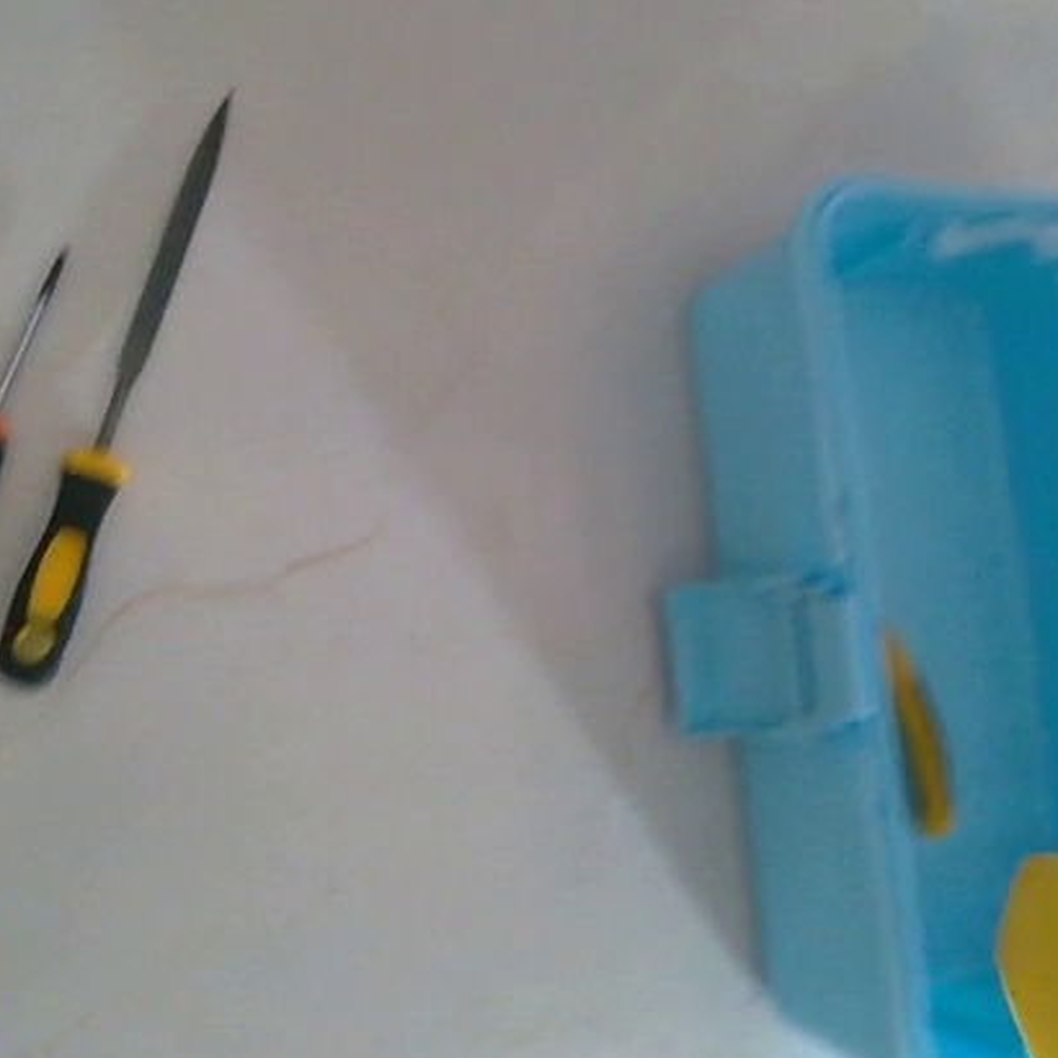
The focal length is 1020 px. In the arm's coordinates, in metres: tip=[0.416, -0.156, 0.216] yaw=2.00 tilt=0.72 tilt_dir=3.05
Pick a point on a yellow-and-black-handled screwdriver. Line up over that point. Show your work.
Yellow-and-black-handled screwdriver: at (45, 607)
Spot straight below the gripper: (197, 774)
Offset right in the image ≈ -0.040 m
Offset up in the image ≈ 0.042 m
Image right, in the arm's axes = (cos(yaw), sin(yaw)) = (cos(2.00), sin(2.00)) = (-0.416, 0.909)
Image up, in the arm's axes = (-sin(yaw), cos(yaw)) = (-0.909, -0.416)
Move = offset right * image right + offset up * image up = -0.040 * (-0.416, 0.909) + 0.042 * (-0.909, -0.416) = (-0.022, -0.054) m
Goal = tip + move = (0.416, -0.156) + (-0.022, -0.054) = (0.394, -0.210) m
Length of the move = sqrt((-0.022)^2 + (-0.054)^2) = 0.058 m
Already lined up (within 0.02 m)? 0.058 >= 0.02, so no
